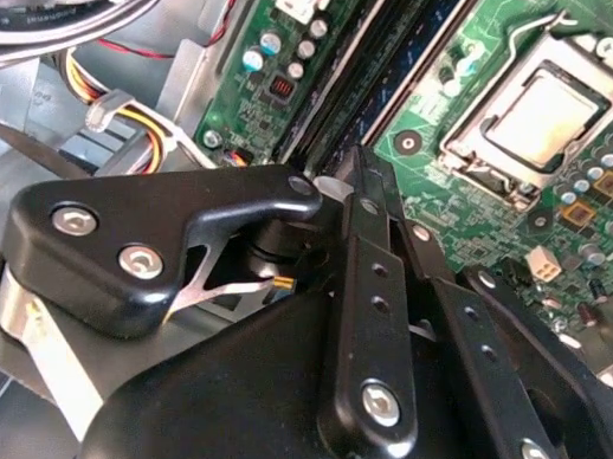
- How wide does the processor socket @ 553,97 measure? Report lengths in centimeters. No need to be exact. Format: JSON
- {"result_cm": 7}
